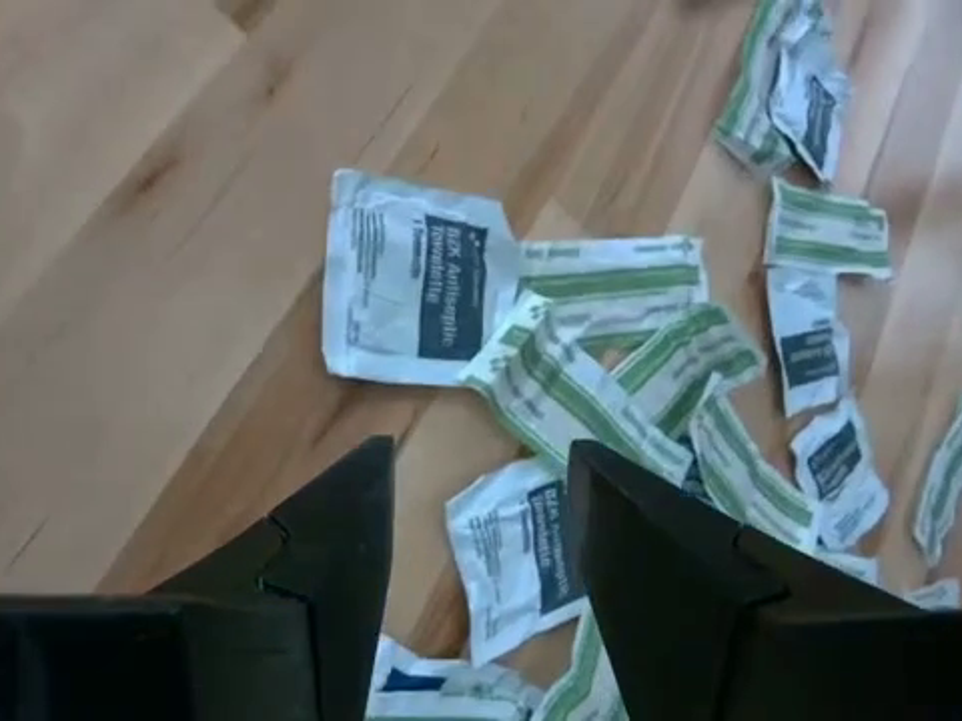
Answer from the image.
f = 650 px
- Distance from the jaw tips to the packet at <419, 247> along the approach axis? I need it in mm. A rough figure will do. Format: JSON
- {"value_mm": 72}
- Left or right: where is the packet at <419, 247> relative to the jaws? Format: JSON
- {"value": "left"}
